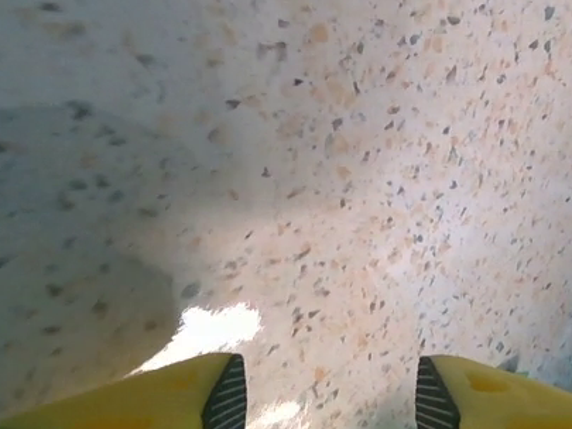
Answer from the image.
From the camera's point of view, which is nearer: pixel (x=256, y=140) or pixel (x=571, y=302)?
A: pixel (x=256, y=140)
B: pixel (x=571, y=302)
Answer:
A
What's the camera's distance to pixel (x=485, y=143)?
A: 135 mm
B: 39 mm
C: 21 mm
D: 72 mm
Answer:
A
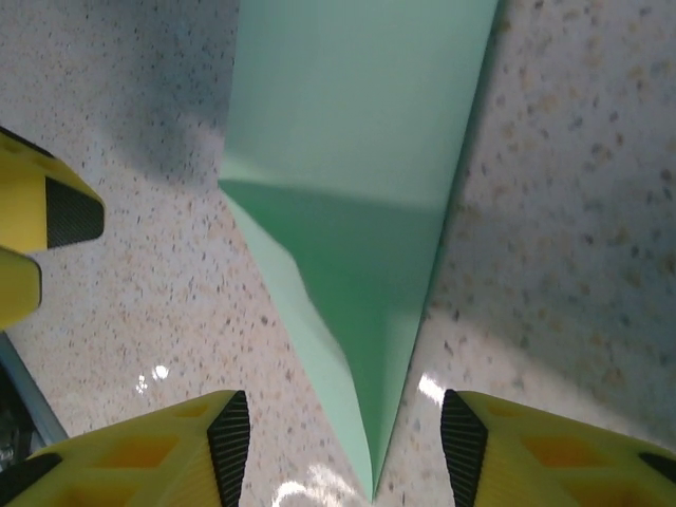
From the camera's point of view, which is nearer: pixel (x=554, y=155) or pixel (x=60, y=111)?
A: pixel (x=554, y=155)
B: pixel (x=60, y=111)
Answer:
A
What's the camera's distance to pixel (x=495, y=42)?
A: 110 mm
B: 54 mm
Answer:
A
